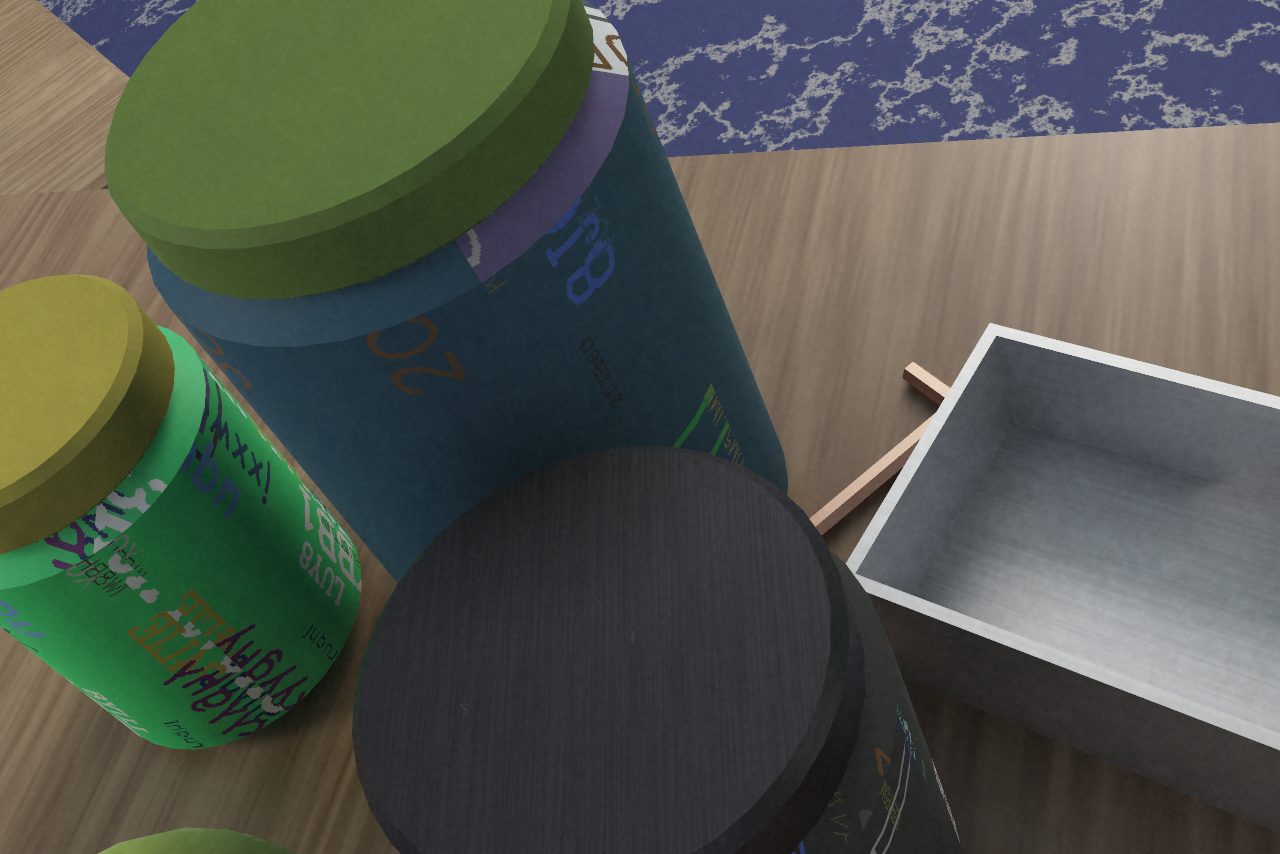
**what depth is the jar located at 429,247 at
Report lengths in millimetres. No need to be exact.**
214mm.

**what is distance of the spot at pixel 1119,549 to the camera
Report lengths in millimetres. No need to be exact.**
288mm.

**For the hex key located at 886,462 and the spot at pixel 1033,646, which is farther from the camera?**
The hex key located at 886,462.

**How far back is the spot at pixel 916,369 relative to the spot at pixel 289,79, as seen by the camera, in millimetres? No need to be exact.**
98mm.

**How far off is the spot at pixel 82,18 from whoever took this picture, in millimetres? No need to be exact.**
2185mm.

